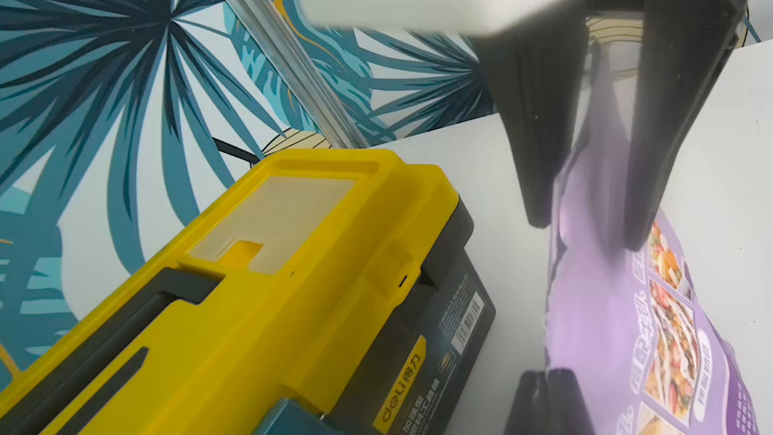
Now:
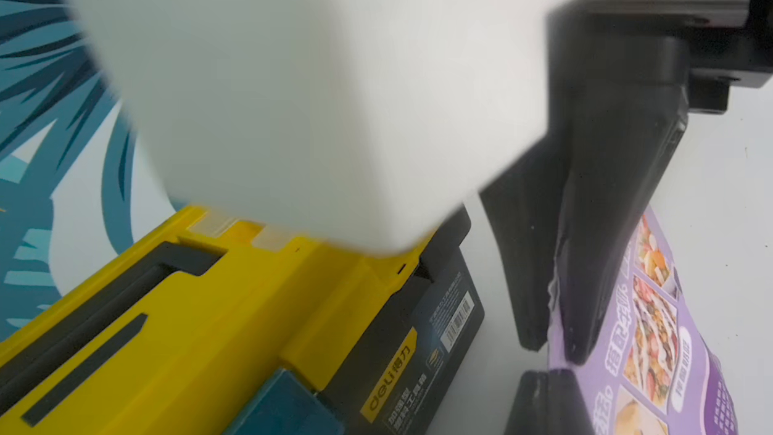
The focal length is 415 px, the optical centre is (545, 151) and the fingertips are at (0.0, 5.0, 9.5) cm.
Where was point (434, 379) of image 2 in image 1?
[447, 383]
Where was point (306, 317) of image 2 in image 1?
[307, 342]
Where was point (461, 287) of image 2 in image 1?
[468, 289]
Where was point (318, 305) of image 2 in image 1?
[317, 329]
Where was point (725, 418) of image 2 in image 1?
[747, 420]
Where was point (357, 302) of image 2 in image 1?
[358, 321]
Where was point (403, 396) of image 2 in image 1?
[416, 404]
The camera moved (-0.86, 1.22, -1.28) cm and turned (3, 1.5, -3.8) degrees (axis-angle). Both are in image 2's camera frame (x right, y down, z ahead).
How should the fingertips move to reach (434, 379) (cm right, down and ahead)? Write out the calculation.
Match in image 1: (447, 383)
Lens distortion: small
With the camera's turn undone = (447, 383) rotated by (-3, -1.5, 3.8) degrees = (416, 406)
Parallax in y = 406 - 379 = 27 px
Pixels from centre = 406 - 151 = 255 px
Depth = (focal length × move down - pixels from centre × move ahead) / parallax = (415 × 1.22 - 255 × (-1.28)) / 27 = (506.3 - (-326.4)) / 27 = 832.7 / 27 = 30.8 cm
Right of the camera ≈ -8.3 cm
Down from the camera ≈ 15.9 cm
From the fingertips = (right, down, depth) - fingertips = (-8.3, 15.9, 30.8) - (0.0, 5.0, 9.5) = (-8.3, 10.9, 21.3) cm
Is that point where the fingertips would close? no
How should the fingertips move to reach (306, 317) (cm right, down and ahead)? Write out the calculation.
Match in image 1: (307, 342)
Lens distortion: small
With the camera's turn undone = (307, 342) rotated by (-3, -1.5, 3.8) degrees = (273, 355)
Parallax in y = 355 - 317 = 38 px
Pixels from centre = 355 - 151 = 204 px
Depth = (focal length × move down - pixels from centre × move ahead) / parallax = (415 × 1.22 - 204 × (-1.28)) / 38 = (506.3 - (-261.12)) / 38 = 767.42 / 38 = 20.2 cm
Right of the camera ≈ -11.7 cm
Down from the camera ≈ 7.6 cm
From the fingertips = (right, down, depth) - fingertips = (-11.7, 7.6, 20.2) - (0.0, 5.0, 9.5) = (-11.7, 2.6, 10.7) cm
Is that point where the fingertips would close? no
